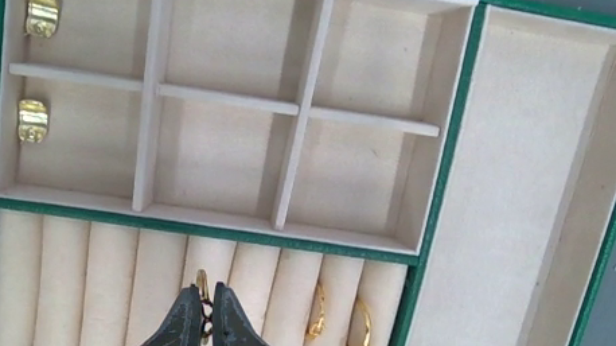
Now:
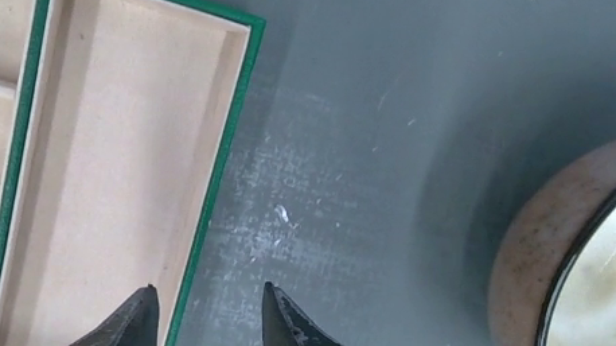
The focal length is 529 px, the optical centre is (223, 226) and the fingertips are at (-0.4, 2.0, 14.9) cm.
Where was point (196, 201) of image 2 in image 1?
[589, 216]
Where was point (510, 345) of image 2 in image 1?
out of view
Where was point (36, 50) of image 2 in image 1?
[464, 88]
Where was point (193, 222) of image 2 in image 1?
[587, 237]
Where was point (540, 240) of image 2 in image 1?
out of view
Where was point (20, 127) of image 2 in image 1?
[445, 163]
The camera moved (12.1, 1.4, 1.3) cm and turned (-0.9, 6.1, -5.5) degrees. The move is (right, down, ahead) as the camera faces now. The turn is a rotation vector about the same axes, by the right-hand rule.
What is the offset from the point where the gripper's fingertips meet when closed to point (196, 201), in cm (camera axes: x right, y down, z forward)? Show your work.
Same point in image 1: (589, 216)
Lens distortion: small
With the camera's turn undone = (589, 216) rotated by (0.9, -6.1, 5.5) degrees = (511, 239)
Parallax in x = 511 - 196 = 315 px
Pixels from centre = 511 - 223 = 288 px
Depth = (focal length · move right - pixels from centre · move ahead) / parallax = (529 · 12.1 - 288 · 1.3) / 315 = (6400.9 - 374.4) / 315 = 6026.5 / 315 = 19.1 cm
Right of the camera = (x - centre x) · depth / focal length = (196 - 223) · 19.1 / 529 = -1.0 cm
Down from the camera = (y - centre y) · depth / focal length = (201 - 226) · 19.1 / 529 = -0.9 cm
Offset = (right, down, depth) - fingertips = (-1.0, -0.9, 19.1) - (-0.4, 2.0, 14.9) = (-0.6, -2.9, 4.2) cm
If I closed now, would that point be between the fingertips? no
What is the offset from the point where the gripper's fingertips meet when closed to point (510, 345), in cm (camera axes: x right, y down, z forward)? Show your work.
Same point in image 1: out of view, so can't triangulate
Estimated depth ≈ 17.6 cm
Right of the camera ≈ 9.7 cm
Down from the camera ≈ 4.0 cm
Offset = (right, down, depth) - fingertips = (9.7, 4.0, 17.6) - (-0.4, 2.0, 14.9) = (10.1, 2.0, 2.7) cm
If I closed now, would that point be between the fingertips? no
